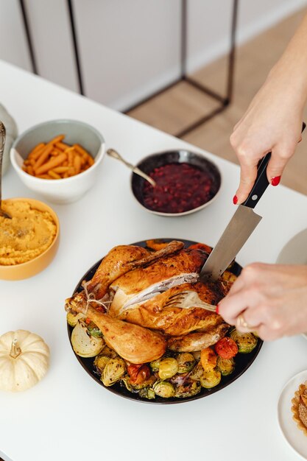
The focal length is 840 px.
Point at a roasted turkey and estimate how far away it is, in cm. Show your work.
Location: (152, 301)
Endpoints: (68, 298), (214, 305)
Size in the image = sqrt((214 - 68)^2 + (305 - 298)^2) = 146 px
Actual size: about 21.7 cm
Depth = focal length * actual size / size in the image = 840 * 21.7 / 146 = 124.8 cm
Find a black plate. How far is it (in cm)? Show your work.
Location: (125, 393)
Endpoints: (68, 325), (246, 370)
Size in the image = sqrt((246 - 68)^2 + (370 - 325)^2) = 184 px
Actual size: about 26.9 cm
Depth = focal length * actual size / size in the image = 840 * 26.9 / 184 = 122.8 cm
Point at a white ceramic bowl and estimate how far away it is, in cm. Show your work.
Location: (71, 138)
Endpoints: (13, 167), (104, 149)
Size in the image = sqrt((104 - 13)^2 + (167 - 149)^2) = 93 px
Actual size: about 16.9 cm
Depth = focal length * actual size / size in the image = 840 * 16.9 / 93 = 152.6 cm
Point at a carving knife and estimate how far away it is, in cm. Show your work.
Location: (238, 227)
Endpoints: (202, 280), (304, 123)
Size in the image = sqrt((304 - 202)^2 + (280 - 123)^2) = 187 px
Actual size: about 28.5 cm
Depth = focal length * actual size / size in the image = 840 * 28.5 / 187 = 128.0 cm
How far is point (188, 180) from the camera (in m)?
1.488
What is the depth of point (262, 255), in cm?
141.2
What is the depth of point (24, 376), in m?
1.239
